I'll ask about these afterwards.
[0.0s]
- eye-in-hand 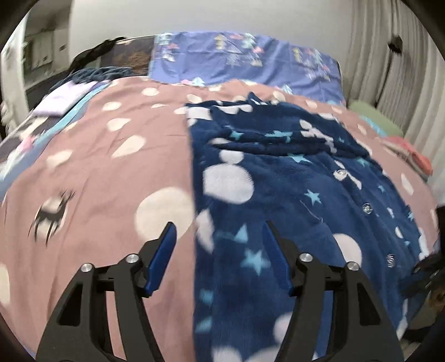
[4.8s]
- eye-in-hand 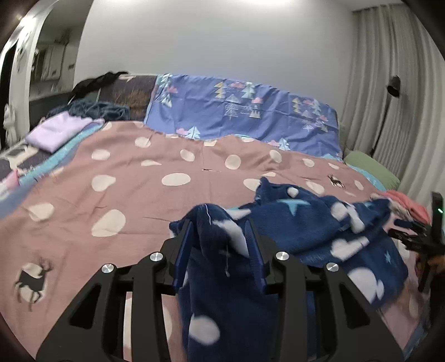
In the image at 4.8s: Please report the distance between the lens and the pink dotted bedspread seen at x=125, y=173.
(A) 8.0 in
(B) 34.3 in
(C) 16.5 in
(C) 16.5 in
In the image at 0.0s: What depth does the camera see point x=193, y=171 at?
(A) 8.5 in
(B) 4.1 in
(A) 8.5 in
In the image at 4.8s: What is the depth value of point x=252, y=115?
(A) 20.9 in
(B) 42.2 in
(B) 42.2 in
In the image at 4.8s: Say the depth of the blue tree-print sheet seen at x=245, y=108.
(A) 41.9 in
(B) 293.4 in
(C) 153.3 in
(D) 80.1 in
(A) 41.9 in
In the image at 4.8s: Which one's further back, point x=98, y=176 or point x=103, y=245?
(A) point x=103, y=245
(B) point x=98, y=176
(B) point x=98, y=176
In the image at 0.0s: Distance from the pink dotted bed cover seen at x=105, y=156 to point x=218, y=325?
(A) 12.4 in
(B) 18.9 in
(A) 12.4 in
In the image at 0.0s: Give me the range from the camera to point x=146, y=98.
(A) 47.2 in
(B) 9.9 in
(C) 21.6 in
(C) 21.6 in
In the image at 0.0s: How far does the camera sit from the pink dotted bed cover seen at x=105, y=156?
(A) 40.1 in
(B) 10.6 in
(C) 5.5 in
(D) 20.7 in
(B) 10.6 in
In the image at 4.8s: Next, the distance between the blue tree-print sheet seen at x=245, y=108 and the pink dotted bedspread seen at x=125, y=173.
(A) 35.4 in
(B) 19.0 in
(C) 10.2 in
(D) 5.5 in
(A) 35.4 in
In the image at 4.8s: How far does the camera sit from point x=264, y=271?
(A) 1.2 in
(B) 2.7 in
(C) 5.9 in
(B) 2.7 in
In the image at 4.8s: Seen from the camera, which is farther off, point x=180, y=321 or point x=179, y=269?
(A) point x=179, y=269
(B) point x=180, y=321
(B) point x=180, y=321
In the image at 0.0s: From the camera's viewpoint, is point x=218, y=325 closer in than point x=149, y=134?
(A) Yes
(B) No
(A) Yes
